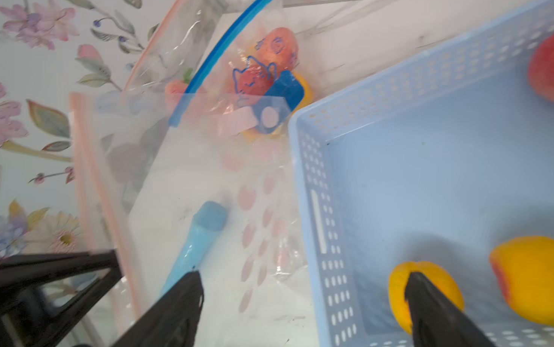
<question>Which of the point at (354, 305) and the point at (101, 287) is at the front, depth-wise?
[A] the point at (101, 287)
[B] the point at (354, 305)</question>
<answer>[A]</answer>
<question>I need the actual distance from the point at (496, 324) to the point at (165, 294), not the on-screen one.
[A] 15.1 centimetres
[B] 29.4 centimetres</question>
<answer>[B]</answer>
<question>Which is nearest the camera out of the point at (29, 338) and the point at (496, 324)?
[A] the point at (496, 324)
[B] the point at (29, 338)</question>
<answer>[B]</answer>
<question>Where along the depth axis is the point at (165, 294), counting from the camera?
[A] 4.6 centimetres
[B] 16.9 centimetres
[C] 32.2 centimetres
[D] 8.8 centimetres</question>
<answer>[D]</answer>
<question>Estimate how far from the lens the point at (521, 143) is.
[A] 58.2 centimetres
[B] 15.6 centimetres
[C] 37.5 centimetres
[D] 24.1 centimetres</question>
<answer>[D]</answer>
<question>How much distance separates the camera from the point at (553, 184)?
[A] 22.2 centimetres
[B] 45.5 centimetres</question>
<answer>[A]</answer>
